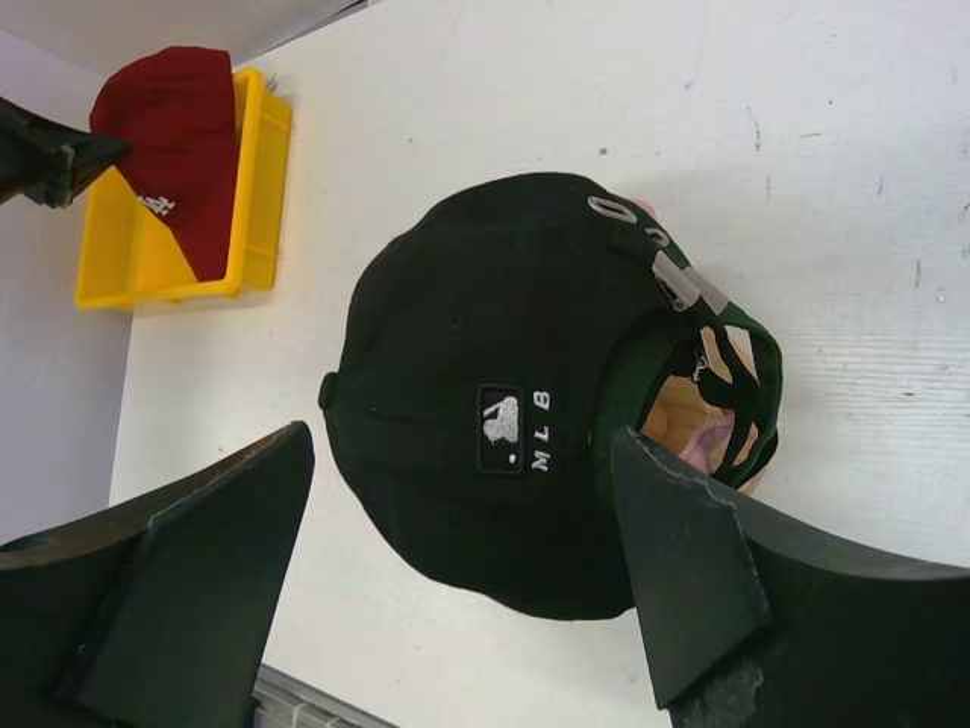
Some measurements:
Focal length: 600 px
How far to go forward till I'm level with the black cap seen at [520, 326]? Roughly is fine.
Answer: Approximately 57 mm.
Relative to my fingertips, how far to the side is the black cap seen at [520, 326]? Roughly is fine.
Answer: Right: 18 mm.
